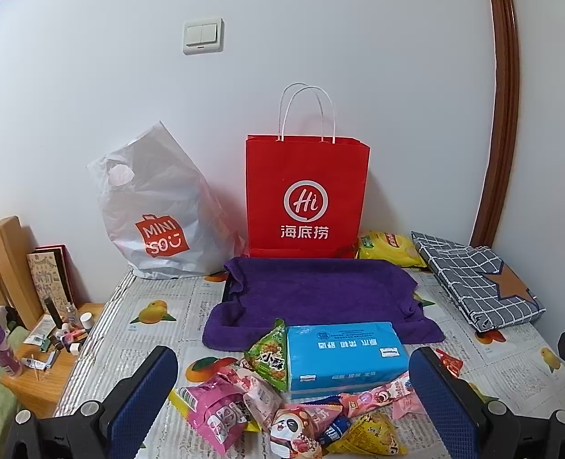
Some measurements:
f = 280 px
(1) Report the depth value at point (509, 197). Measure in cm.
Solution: 59.9 cm
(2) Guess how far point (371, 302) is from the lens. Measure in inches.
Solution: 18.9 in
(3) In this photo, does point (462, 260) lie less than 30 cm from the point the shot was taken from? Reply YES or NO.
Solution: NO
